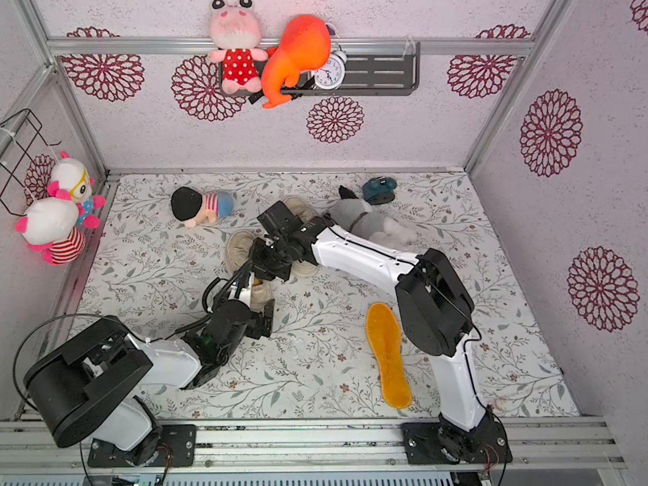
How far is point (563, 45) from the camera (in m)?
0.892
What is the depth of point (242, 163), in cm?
126.5
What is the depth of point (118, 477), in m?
0.746
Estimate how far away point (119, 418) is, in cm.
55.6
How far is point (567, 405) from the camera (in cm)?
80.5
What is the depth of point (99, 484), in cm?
72.9
